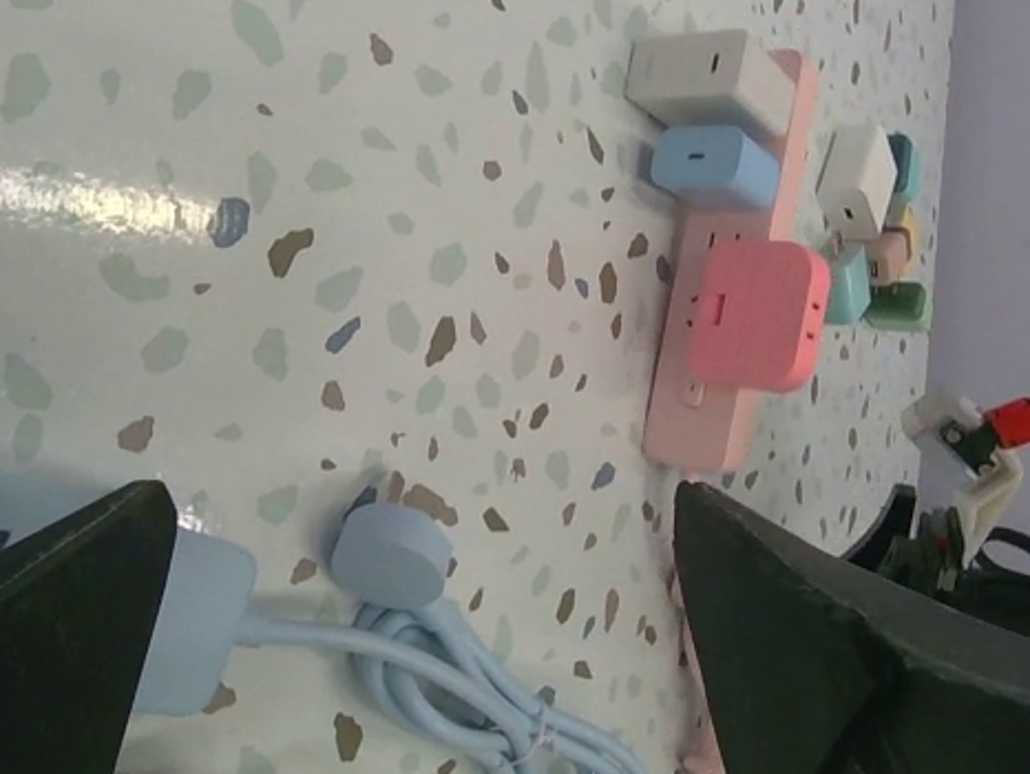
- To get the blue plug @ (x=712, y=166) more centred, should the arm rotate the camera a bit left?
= no
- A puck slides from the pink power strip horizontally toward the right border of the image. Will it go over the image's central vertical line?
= no
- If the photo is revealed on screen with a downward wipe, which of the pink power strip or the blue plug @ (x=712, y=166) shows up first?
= the blue plug
